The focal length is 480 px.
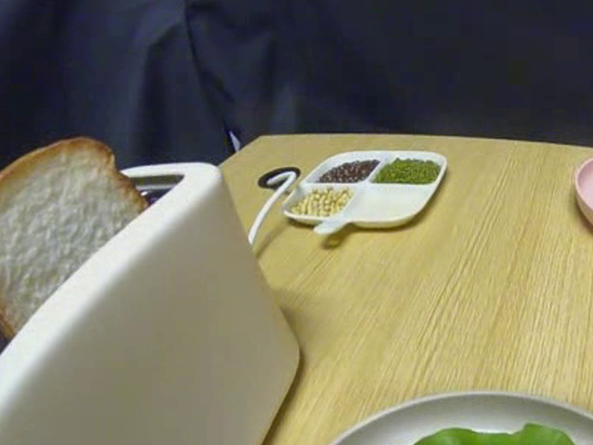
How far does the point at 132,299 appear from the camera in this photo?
19.8 centimetres

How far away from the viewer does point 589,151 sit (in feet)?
1.82

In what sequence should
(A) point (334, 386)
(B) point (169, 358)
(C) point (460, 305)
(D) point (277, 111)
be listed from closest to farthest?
(B) point (169, 358) < (A) point (334, 386) < (C) point (460, 305) < (D) point (277, 111)

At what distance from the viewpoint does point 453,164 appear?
0.58 m

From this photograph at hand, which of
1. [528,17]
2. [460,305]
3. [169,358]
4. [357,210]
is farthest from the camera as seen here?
[528,17]

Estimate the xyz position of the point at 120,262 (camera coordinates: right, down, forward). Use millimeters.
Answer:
(-78, 15, 199)

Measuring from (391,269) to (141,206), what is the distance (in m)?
0.24

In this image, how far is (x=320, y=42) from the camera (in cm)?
86.5

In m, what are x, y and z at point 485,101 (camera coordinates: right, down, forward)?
(0.279, -0.228, 0.710)

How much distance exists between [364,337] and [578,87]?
537 mm

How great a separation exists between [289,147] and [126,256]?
0.58 meters

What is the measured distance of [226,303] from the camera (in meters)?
0.26

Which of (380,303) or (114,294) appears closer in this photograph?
(114,294)

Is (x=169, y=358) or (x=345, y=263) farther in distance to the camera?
(x=345, y=263)

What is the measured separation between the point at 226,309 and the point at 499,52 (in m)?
0.62

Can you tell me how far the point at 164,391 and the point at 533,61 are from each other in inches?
26.51

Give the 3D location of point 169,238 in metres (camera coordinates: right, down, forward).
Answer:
(-0.060, 0.006, 0.220)

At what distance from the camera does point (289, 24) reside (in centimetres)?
89.1

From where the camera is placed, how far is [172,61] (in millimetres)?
933

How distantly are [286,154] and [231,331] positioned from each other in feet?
1.67

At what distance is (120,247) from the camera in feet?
0.68

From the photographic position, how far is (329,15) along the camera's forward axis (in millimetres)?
817

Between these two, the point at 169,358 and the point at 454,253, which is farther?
the point at 454,253
